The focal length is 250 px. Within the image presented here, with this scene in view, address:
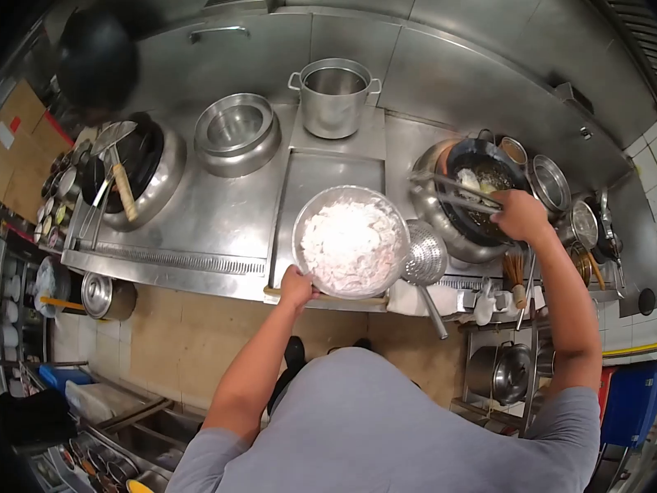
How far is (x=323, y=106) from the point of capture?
0.82 meters

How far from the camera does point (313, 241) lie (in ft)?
2.47

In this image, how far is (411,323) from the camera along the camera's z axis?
1.53 metres

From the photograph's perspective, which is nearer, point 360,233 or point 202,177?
point 360,233

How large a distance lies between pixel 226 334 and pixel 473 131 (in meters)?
1.81

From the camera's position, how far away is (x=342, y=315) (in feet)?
4.79

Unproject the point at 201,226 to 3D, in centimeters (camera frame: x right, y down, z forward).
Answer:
(-48.1, -7.3, 87.1)

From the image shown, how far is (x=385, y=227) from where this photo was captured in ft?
2.46

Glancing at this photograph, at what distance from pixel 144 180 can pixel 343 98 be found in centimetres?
82.3

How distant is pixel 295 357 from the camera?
1394 millimetres

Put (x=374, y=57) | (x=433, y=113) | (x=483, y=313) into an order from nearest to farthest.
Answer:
(x=483, y=313)
(x=374, y=57)
(x=433, y=113)

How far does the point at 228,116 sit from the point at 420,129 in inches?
35.26

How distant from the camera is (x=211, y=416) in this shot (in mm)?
295

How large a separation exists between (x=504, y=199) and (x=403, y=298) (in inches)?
17.71

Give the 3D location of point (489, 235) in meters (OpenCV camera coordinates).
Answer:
(0.567, -0.039, 0.765)

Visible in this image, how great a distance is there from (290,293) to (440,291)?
0.53 m

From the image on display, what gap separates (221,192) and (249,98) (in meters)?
0.40

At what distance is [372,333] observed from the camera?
153.7 cm

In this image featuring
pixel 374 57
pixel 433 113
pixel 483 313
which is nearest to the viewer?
pixel 483 313

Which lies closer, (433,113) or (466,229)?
(466,229)

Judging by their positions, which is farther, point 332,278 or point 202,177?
point 202,177

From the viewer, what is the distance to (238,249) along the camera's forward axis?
85.3 cm

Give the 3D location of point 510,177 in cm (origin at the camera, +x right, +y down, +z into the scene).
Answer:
(77.8, -29.8, 85.2)
